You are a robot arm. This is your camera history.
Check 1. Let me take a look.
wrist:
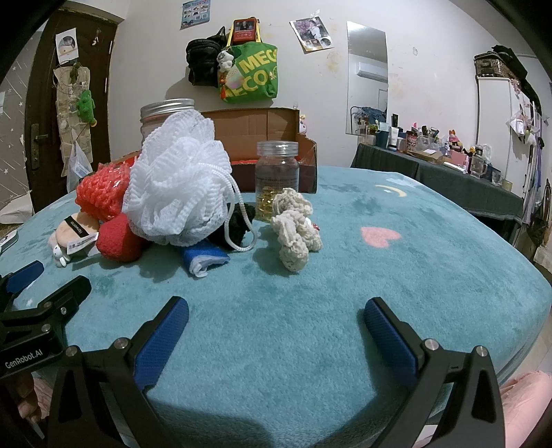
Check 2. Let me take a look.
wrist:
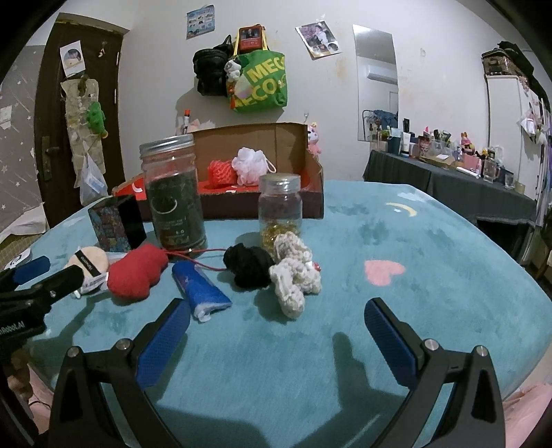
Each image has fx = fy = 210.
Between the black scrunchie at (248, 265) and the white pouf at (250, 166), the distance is 0.316 meters.
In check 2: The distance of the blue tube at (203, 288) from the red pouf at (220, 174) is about 0.323 meters.
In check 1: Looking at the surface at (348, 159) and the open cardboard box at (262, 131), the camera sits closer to the open cardboard box at (262, 131).
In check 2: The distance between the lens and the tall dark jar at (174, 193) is 0.176 meters.
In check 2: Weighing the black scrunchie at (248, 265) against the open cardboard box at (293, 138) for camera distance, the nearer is the black scrunchie.
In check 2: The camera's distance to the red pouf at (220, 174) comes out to 0.416 meters.
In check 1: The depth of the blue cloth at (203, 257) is 0.132 meters.
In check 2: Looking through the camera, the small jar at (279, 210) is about 0.191 meters away.
